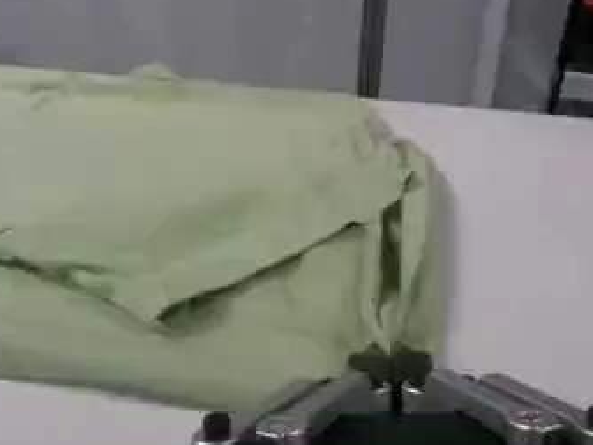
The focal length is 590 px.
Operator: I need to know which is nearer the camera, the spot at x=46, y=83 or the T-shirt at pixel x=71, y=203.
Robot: The T-shirt at pixel x=71, y=203
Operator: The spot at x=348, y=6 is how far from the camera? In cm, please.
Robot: 149.2 cm
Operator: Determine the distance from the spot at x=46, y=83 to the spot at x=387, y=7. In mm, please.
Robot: 1132 mm
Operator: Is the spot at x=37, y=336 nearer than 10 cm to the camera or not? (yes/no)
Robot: No
